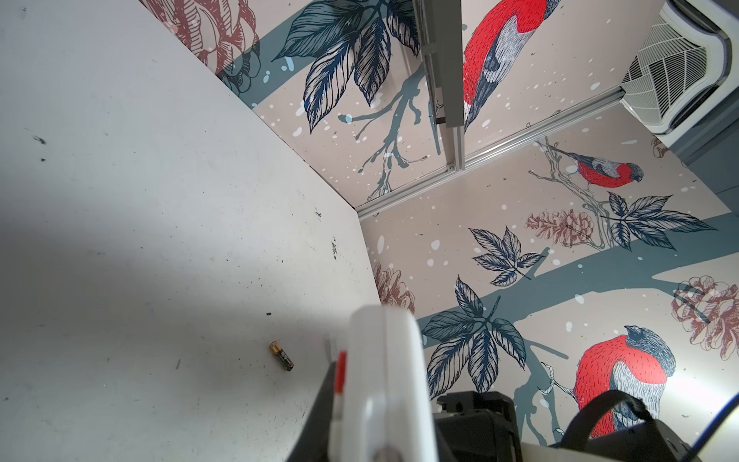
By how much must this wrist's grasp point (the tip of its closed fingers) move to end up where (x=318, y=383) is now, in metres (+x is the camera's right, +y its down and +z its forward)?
(-0.075, 0.175, 0.303)

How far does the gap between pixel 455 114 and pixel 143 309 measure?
1.747 ft

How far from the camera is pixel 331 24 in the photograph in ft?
1.546

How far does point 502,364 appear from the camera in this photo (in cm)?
73.7

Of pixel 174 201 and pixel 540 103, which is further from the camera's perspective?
pixel 540 103

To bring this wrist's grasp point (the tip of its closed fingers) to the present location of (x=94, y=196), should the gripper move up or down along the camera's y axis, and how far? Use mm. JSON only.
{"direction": "up", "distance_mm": 73}

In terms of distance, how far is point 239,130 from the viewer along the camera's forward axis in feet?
1.474

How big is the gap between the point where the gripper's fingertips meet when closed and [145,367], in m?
0.212

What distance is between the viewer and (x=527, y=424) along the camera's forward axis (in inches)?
26.90

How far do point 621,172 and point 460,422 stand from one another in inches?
37.45

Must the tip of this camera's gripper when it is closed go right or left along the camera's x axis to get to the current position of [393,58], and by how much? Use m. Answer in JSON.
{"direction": "right", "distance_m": 0.057}

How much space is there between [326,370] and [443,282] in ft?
1.772

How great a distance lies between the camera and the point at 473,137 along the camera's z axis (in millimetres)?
857

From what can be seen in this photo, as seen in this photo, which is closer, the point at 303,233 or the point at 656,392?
the point at 303,233

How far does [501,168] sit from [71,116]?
0.998 meters

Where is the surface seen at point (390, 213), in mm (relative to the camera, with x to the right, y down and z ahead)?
(86, -42, 1010)

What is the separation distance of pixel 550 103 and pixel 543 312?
59.8 cm

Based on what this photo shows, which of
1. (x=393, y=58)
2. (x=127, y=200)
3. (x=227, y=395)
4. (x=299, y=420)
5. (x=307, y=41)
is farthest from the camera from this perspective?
(x=393, y=58)

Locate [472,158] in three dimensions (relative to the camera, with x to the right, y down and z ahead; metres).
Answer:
(0.375, -0.224, 0.930)

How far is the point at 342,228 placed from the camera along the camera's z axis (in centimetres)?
76.6

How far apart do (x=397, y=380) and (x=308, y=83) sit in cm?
59.9

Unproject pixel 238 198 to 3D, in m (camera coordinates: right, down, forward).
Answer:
(-0.190, -0.037, 0.382)

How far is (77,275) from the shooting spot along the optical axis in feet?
0.611

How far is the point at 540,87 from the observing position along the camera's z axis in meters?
0.750

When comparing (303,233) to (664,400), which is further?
(664,400)

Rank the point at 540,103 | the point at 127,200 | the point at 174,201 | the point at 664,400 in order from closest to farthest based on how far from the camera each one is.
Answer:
the point at 127,200
the point at 174,201
the point at 664,400
the point at 540,103

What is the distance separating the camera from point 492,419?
16.7cm
